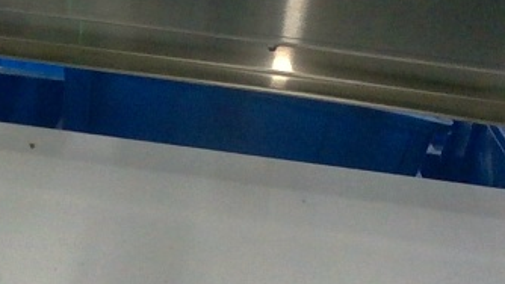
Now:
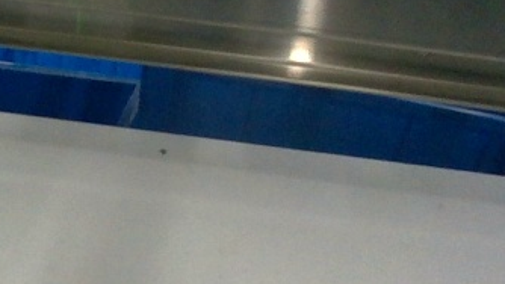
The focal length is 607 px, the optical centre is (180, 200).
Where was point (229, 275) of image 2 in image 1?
[59, 270]
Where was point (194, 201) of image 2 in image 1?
[46, 196]
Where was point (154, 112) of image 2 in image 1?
[77, 111]
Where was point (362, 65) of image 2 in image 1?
[205, 59]
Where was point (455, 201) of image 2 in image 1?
[320, 199]
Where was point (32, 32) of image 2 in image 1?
out of view
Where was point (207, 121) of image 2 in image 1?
[130, 120]
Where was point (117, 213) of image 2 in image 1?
out of view
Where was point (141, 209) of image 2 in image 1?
out of view
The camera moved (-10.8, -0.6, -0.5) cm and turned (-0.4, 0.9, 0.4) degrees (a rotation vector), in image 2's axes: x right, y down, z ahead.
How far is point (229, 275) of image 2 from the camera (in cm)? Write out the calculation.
Same point in image 1: (59, 270)
Lens distortion: small
Without the rotation = (59, 270) rotated by (0.4, -0.9, -0.4) degrees = (50, 267)
Disparity in x = 50 - 229 = -179 px
Pixels from centre = 50 - 180 = -130 px
Depth = (focal length × move right - pixels from centre × move ahead) / disparity = (607 × (-10.8) - (-130) × (-0.5)) / (-179) = (-6555.6 - 65) / (-179) = -6620.6 / (-179) = 37.0 cm
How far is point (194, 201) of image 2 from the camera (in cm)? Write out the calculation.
Same point in image 1: (46, 196)
Lens distortion: small
Without the rotation = (46, 196) rotated by (0.4, -0.9, -0.4) degrees = (36, 193)
Disparity in x = 36 - 194 = -158 px
Pixels from centre = 36 - 180 = -144 px
Depth = (focal length × move right - pixels from centre × move ahead) / disparity = (607 × (-10.8) - (-144) × (-0.5)) / (-158) = (-6555.6 - 72) / (-158) = -6627.6 / (-158) = 41.9 cm
